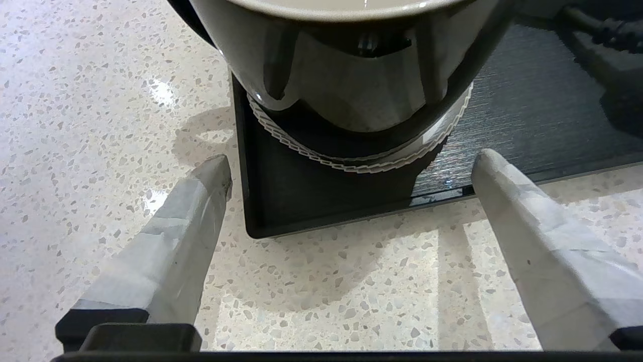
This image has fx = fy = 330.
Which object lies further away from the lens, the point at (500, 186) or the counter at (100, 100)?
the counter at (100, 100)

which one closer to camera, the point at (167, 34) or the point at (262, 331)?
the point at (262, 331)

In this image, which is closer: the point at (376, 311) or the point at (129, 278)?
the point at (129, 278)

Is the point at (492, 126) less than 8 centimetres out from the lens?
no

